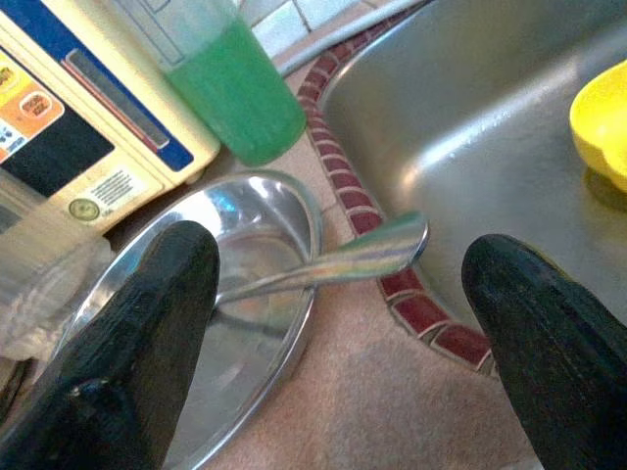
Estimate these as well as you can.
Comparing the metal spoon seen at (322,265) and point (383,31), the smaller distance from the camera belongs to the metal spoon seen at (322,265).
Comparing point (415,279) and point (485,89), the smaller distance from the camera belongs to point (415,279).
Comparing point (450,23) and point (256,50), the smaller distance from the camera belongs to point (256,50).
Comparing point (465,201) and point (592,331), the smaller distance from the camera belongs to point (592,331).
